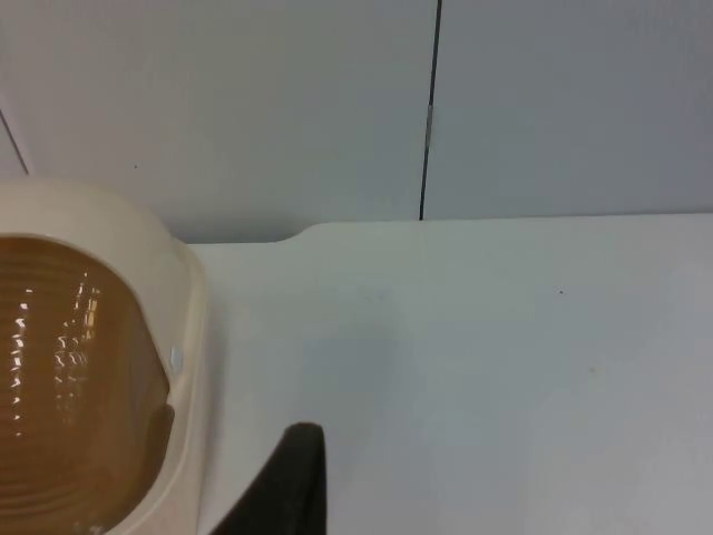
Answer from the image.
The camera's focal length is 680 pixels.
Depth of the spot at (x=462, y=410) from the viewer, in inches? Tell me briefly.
About 22.7 inches from the camera.

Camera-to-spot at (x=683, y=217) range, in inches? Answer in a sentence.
The camera is 29.5 inches from the spot at (x=683, y=217).

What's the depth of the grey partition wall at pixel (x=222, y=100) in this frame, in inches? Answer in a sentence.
The grey partition wall at pixel (x=222, y=100) sits about 24.6 inches away.

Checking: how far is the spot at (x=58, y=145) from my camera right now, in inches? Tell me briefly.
Looks like 25.8 inches.

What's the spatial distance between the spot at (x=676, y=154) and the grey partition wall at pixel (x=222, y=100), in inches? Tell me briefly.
Best guess: 17.7 inches.

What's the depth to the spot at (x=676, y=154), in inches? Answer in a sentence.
Its depth is about 27.1 inches.

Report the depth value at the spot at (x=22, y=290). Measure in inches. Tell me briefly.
14.3 inches from the camera.

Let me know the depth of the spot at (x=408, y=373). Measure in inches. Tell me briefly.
23.7 inches, roughly.

